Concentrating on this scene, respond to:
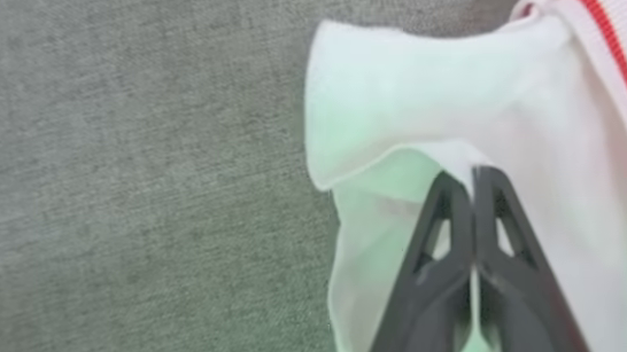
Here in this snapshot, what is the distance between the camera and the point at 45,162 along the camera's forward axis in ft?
0.523

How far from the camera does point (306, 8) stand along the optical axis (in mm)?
151

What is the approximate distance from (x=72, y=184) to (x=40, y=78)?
0.028 m

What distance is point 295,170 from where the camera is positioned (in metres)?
0.149

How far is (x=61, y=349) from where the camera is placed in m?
0.157

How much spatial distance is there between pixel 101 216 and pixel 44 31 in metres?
0.050

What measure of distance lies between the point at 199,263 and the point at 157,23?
6.2 cm

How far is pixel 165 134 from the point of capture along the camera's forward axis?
15.5cm

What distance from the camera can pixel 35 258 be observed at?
15.9cm

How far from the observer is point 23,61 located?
0.533 ft

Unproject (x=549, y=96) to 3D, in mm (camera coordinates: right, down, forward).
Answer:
(45, -15, 104)

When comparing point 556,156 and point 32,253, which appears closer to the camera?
point 556,156

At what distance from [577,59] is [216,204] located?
0.306 ft

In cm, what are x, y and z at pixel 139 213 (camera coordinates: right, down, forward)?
(-4.0, 0.8, 15.5)

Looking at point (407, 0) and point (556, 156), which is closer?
point (556, 156)

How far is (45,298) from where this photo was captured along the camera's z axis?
15.8 cm

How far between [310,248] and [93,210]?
53 mm

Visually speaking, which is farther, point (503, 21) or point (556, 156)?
point (503, 21)

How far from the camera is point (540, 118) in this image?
104 millimetres

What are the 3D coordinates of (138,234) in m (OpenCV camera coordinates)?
(-0.040, 0.013, 0.155)

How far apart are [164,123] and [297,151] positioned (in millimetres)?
34
